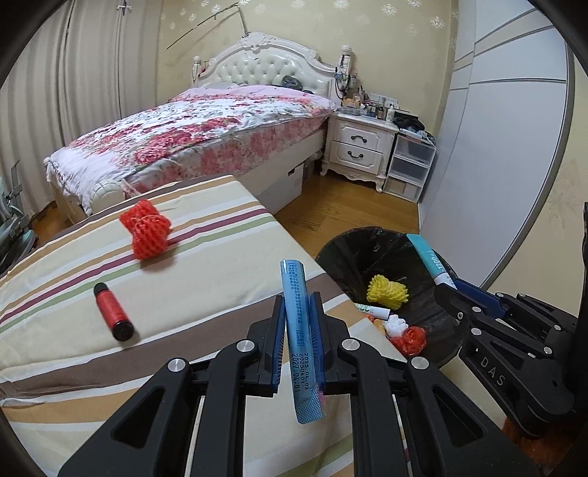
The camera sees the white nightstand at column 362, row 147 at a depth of 1562 mm.
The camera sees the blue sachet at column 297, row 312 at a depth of 108 mm.
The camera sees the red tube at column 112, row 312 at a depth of 141 mm.
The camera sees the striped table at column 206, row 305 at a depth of 186 mm.
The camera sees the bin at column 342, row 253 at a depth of 380 mm.
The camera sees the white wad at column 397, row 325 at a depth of 344 mm.
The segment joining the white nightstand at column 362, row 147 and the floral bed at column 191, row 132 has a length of 1323 mm.
